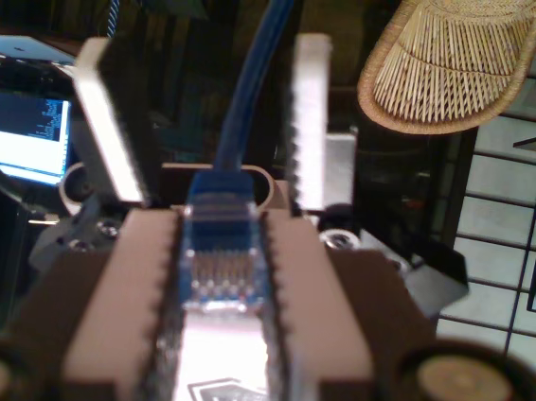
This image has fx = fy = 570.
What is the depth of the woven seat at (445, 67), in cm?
186.0
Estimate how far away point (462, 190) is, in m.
2.171
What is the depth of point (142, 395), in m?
0.076
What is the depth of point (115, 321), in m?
0.088
